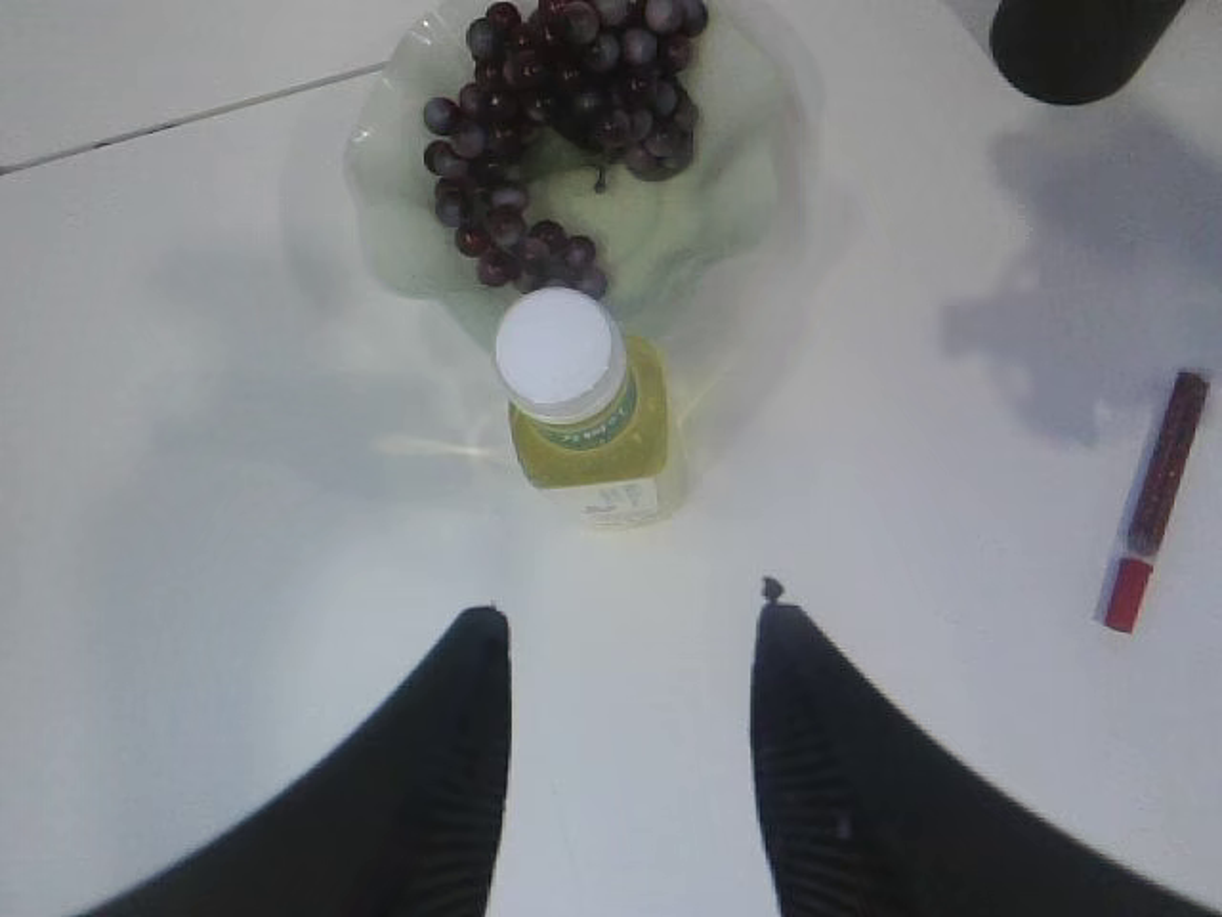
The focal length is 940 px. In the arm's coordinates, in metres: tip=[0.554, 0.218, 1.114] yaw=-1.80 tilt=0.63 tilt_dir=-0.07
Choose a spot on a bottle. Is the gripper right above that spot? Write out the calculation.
Bottle: pixel (592, 428)
Spot straight below the gripper: (699, 669)
Offset right in the image ≈ -0.031 m
Offset up in the image ≈ 0.078 m
Image right, in the arm's axes = (cos(yaw), sin(yaw)) = (cos(-1.80), sin(-1.80)) = (-0.227, -0.974)
Image up, in the arm's axes = (-sin(yaw), cos(yaw)) = (0.974, -0.227)
Move = offset right × image right + offset up × image up = -0.031 × (-0.227, -0.974) + 0.078 × (0.974, -0.227) = (0.083, 0.012) m
Target = tip + move = (0.554, 0.218) + (0.083, 0.012) = (0.637, 0.230) m
Length of the move = √(0.083² + 0.012²) = 0.084 m
Lined up (within 0.02 m)? 0.084 ≥ 0.02, so no
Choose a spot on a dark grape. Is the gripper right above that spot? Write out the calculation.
Dark grape: pixel (440, 109)
Spot straight below the gripper: (699, 669)
Offset right in the image ≈ -0.128 m
Offset up in the image ≈ 0.275 m
Image right, in the arm's axes = (cos(yaw), sin(yaw)) = (cos(-1.80), sin(-1.80)) = (-0.227, -0.974)
Image up, in the arm's axes = (-sin(yaw), cos(yaw)) = (0.974, -0.227)
Move = offset right × image right + offset up × image up = -0.128 × (-0.227, -0.974) + 0.275 × (0.974, -0.227) = (0.297, 0.062) m
Target = tip + move = (0.554, 0.218) + (0.297, 0.062) = (0.851, 0.280) m
Length of the move = √(0.297² + 0.062²) = 0.303 m
Lined up (within 0.02 m)? 0.303 ≥ 0.02, so no
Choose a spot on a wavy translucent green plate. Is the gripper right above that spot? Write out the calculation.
Wavy translucent green plate: pixel (659, 230)
Spot straight below the gripper: (699, 669)
Offset right in the image ≈ -0.019 m
Offset up in the image ≈ 0.232 m
Image right, in the arm's axes = (cos(yaw), sin(yaw)) = (cos(-1.80), sin(-1.80)) = (-0.227, -0.974)
Image up, in the arm's axes = (-sin(yaw), cos(yaw)) = (0.974, -0.227)
Move = offset right × image right + offset up × image up = -0.019 × (-0.227, -0.974) + 0.232 × (0.974, -0.227) = (0.230, -0.034) m
Target = tip + move = (0.554, 0.218) + (0.230, -0.034) = (0.784, 0.184) m
Length of the move = √(0.230² + (-0.034)²) = 0.232 m
Lined up (within 0.02 m)? 0.232 ≥ 0.02, so no
